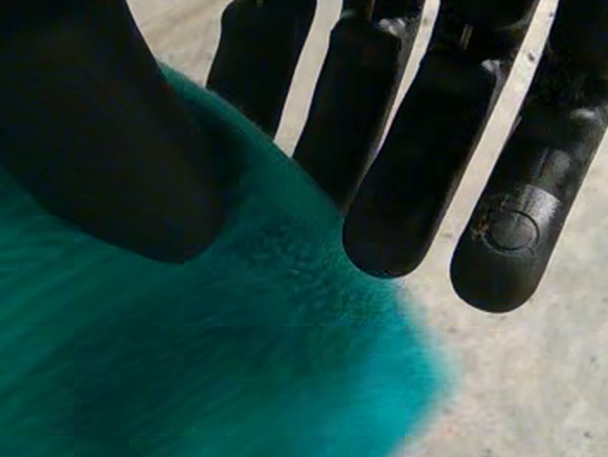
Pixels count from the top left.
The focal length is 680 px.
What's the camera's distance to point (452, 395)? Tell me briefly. Point (452, 395) lies at roughly 56.9 cm from the camera.
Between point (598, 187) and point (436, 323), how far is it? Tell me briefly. Point (436, 323) and point (598, 187) sit about 22.4 cm from each other.
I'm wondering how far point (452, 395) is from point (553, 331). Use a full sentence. The direct distance between point (553, 331) and point (452, 395) works out to 11.7 cm.
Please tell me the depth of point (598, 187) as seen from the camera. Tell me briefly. In camera coordinates, point (598, 187) has a depth of 66.6 cm.
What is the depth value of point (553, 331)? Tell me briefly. The camera sees point (553, 331) at a depth of 60.8 cm.
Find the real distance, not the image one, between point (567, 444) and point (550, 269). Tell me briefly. From point (567, 444) to point (550, 269) it is 15.7 cm.
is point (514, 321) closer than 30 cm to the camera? No
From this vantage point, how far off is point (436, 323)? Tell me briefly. The scene depth at point (436, 323) is 58.6 cm.
